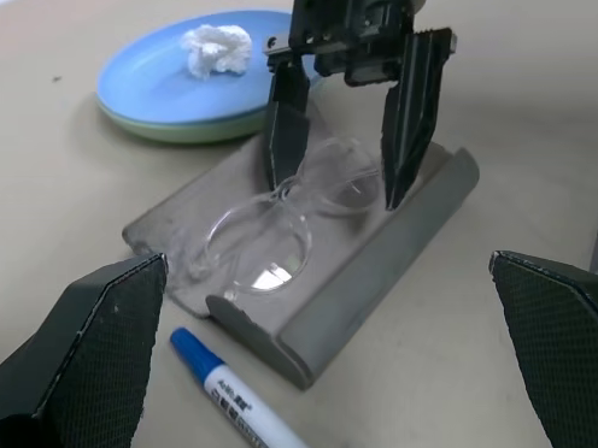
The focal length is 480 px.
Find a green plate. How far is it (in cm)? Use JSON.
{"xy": [181, 133], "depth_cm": 32.8}
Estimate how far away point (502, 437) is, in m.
0.177
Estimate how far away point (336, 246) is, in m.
0.246
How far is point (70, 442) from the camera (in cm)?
6.2
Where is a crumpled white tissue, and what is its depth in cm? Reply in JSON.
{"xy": [214, 46], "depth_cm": 38.7}
